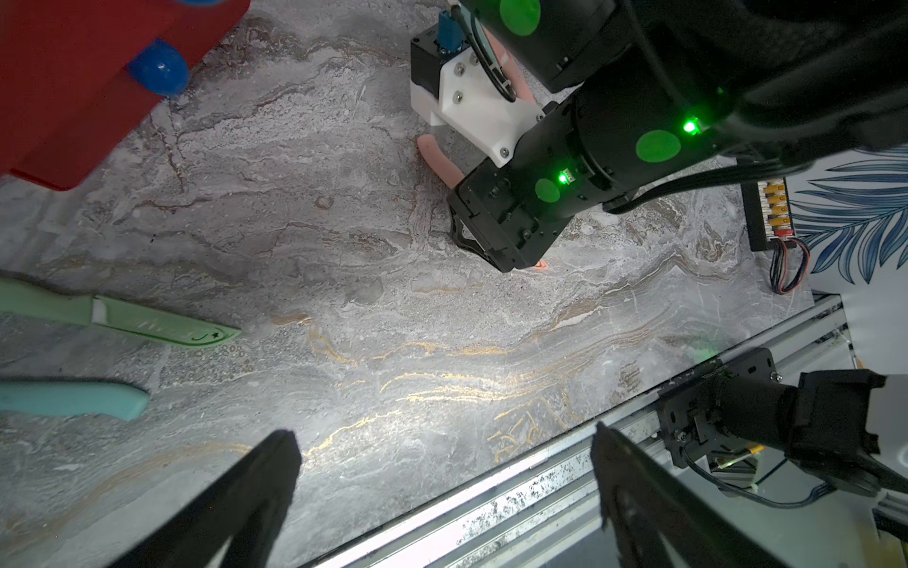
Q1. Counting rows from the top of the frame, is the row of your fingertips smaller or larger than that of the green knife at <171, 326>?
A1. Larger

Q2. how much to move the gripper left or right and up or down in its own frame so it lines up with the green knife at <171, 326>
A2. Left: 189 millimeters and down: 44 millimeters

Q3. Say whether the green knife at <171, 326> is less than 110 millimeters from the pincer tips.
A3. No

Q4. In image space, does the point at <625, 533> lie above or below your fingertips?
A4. Below

